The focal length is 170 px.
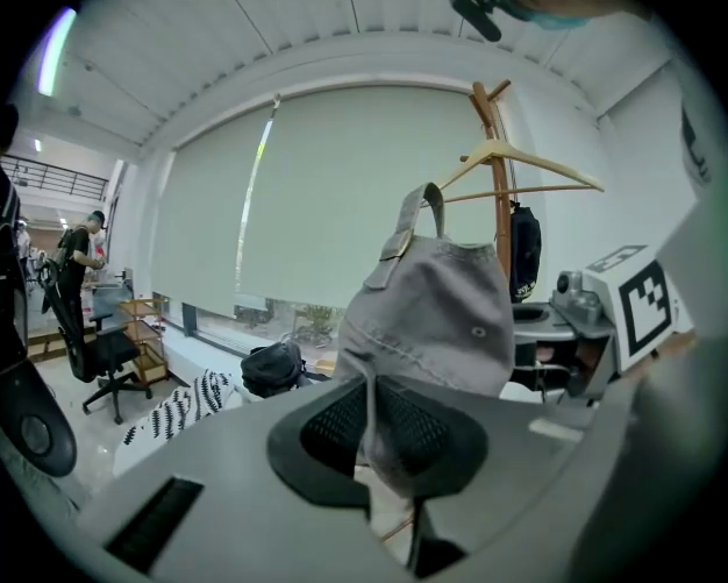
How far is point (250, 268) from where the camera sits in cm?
108.0

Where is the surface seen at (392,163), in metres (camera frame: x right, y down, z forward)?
(0.166, -0.750, 0.879)

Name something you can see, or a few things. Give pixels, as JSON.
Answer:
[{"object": "grey cap", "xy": [439, 307]}]

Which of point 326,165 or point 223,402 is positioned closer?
point 223,402

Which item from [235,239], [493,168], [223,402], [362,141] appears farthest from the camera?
[235,239]

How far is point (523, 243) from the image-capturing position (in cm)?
29.6

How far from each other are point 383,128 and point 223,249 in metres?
1.42

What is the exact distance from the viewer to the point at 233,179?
1.07m

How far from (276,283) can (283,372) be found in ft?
1.79

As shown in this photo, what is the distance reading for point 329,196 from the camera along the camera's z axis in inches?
37.45

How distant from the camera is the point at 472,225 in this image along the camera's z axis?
0.84m

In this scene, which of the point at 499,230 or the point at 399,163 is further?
the point at 399,163

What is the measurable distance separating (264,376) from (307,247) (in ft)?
2.46

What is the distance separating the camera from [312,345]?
4.689 feet

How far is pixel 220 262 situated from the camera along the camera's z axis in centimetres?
113.0

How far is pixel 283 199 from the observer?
100.4 centimetres

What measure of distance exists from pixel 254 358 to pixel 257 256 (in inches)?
25.92

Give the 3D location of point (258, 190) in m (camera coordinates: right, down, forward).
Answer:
(-0.752, -0.719, 1.033)
